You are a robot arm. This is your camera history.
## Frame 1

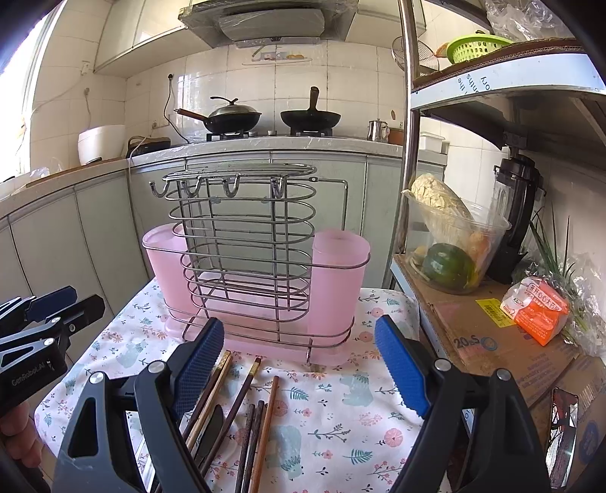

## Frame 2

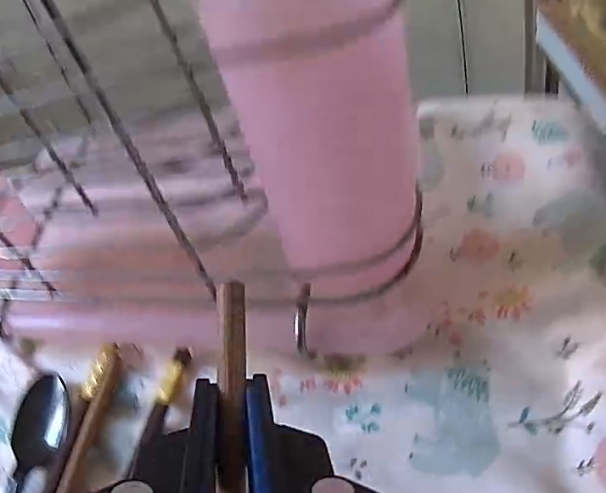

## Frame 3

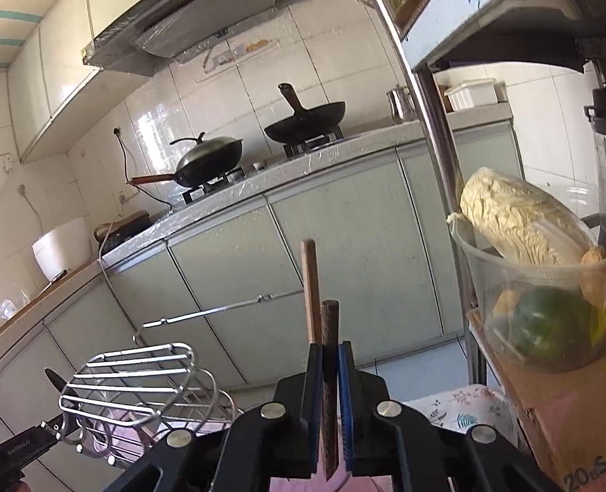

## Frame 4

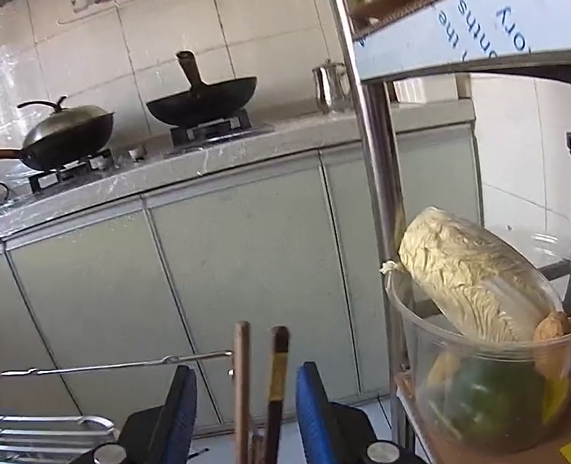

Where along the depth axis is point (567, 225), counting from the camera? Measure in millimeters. 632
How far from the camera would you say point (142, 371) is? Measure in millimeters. 988
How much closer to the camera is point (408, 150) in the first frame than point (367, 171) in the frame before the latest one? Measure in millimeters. 369
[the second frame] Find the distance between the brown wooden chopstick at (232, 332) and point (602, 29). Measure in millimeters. 343
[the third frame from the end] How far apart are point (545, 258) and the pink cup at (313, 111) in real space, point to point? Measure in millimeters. 155
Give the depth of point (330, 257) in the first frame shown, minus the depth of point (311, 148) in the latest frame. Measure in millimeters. -660
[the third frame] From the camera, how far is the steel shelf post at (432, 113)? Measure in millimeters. 328
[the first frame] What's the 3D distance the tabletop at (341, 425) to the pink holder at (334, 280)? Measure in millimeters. 161
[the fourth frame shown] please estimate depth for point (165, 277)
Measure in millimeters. 922
